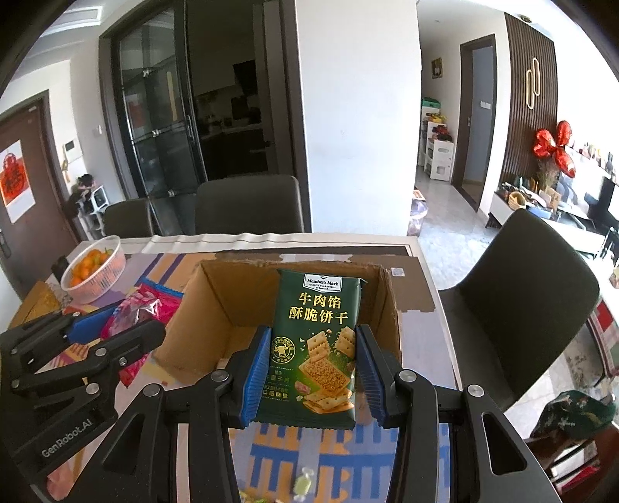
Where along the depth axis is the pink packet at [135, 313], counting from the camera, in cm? 12.2 centimeters.
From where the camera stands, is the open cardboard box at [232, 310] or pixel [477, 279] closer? The open cardboard box at [232, 310].
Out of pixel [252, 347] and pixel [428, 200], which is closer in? Pixel [252, 347].
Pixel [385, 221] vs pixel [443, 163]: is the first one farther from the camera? No.
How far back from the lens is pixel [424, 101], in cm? 277.3 centimeters.
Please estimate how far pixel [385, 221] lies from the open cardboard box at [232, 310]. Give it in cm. 122.5 centimeters.
